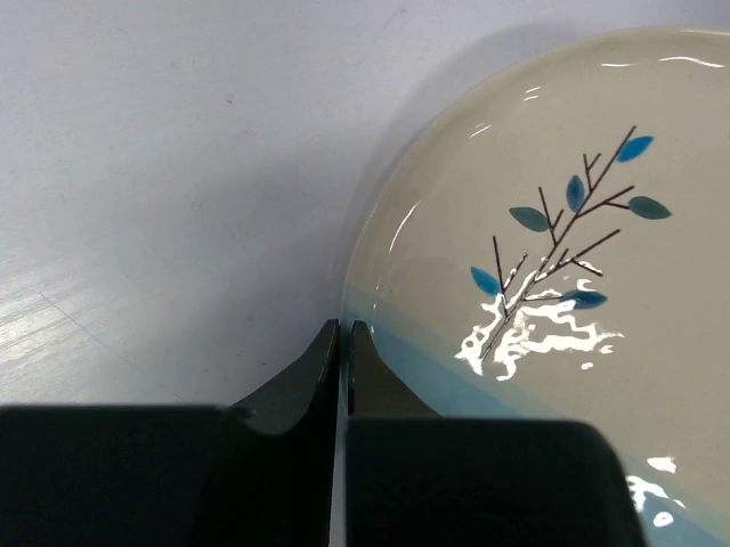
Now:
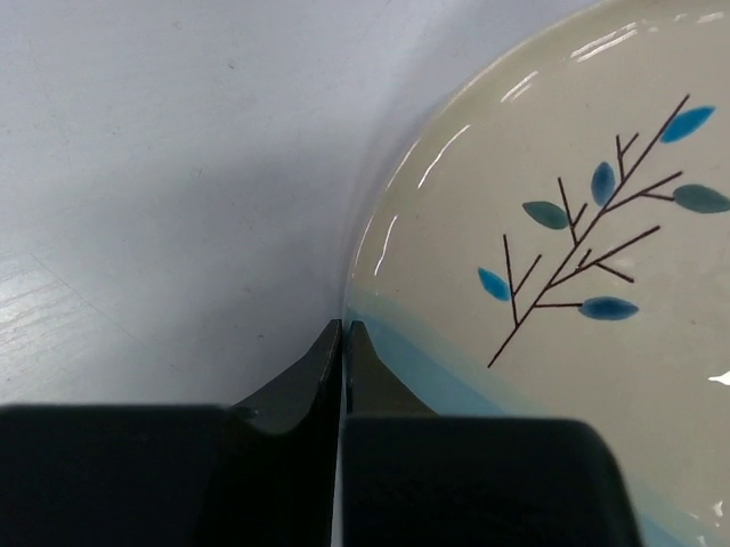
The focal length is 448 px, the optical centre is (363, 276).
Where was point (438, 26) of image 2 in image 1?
[437, 44]
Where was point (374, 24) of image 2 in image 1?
[371, 46]
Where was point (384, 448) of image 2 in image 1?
on the gripper
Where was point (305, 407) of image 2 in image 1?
on the gripper
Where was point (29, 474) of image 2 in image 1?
on the gripper
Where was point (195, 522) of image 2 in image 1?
on the gripper
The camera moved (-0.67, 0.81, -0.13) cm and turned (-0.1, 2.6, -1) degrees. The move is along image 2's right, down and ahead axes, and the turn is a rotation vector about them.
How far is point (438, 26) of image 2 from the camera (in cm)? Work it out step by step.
Match in image 1: (437, 44)
Lens distortion: small
Corrected for the turn = (437, 44) rotated by (0.1, -2.6, 1) degrees = (420, 46)
Disparity in y = 46 - 26 = 20 px
Pixels from centre = 46 - 276 = -230 px
Depth = (focal length × move down - pixels from centre × move ahead) / disparity = (448 × 0.81 - (-230) × (-0.13)) / 20 = (362.88 - 29.9) / 20 = 332.98 / 20 = 16.6 cm
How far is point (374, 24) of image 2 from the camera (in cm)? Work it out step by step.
Match in image 1: (371, 46)
Lens distortion: small
Corrected for the turn = (371, 46) rotated by (0.1, -2.6, 1) degrees = (355, 45)
Disparity in y = 45 - 24 = 21 px
Pixels from centre = 45 - 276 = -231 px
Depth = (focal length × move down - pixels from centre × move ahead) / disparity = (448 × 0.81 - (-231) × (-0.13)) / 21 = (362.88 - 30.03) / 21 = 332.85 / 21 = 15.9 cm
